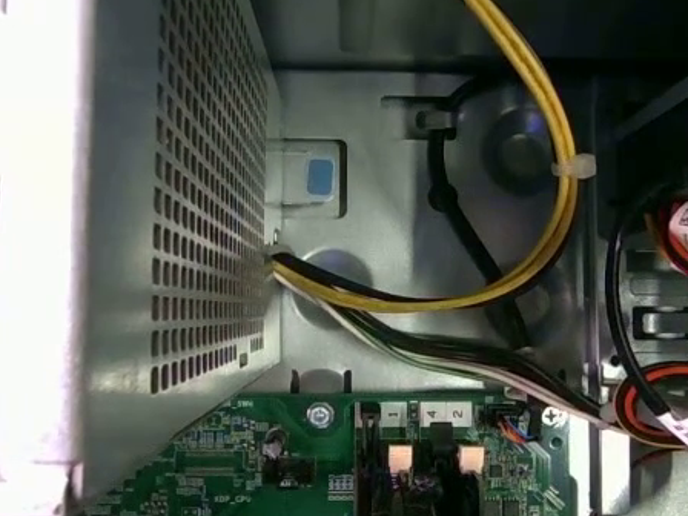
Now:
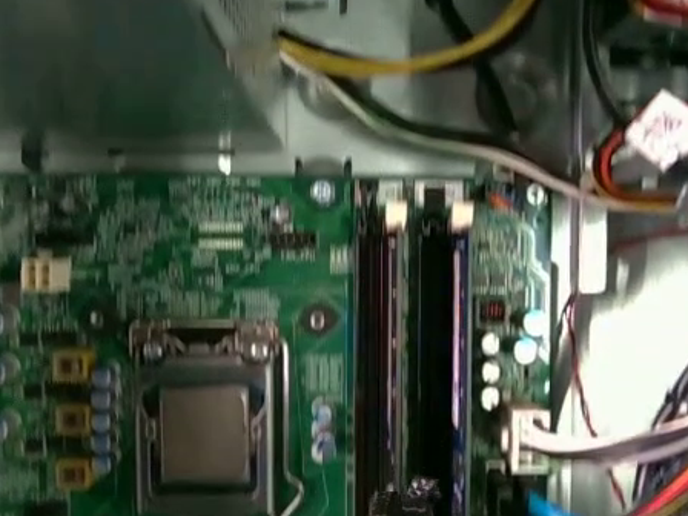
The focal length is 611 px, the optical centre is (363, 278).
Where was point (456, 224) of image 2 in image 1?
[466, 467]
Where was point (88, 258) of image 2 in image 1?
hidden
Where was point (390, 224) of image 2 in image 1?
[395, 469]
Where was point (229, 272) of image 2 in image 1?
[218, 501]
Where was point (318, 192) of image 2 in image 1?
[315, 415]
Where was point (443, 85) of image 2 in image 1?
[449, 289]
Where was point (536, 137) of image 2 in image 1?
[550, 344]
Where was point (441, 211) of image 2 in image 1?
[449, 448]
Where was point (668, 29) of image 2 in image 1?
out of view
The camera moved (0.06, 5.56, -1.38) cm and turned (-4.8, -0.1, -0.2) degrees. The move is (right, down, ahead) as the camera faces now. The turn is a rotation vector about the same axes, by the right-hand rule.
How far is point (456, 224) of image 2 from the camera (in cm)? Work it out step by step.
Same point in image 1: (466, 467)
Lens distortion: small
Without the rotation = (466, 467) rotated by (4.8, 0.1, 0.2) degrees = (464, 413)
Disparity in y = 413 - 224 = 189 px
Pixels from centre = 413 - 278 = 135 px
Depth = (focal length * move down - pixels from centre * move ahead) / disparity = (611 * 5.56 - 135 * (-1.38)) / 189 = (3397.16 - (-186.3)) / 189 = 3583.46 / 189 = 19.0 cm
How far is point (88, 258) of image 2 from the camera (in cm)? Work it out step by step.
Same point in image 1: hidden, so can't triangulate
Estimated depth: about 20.6 cm
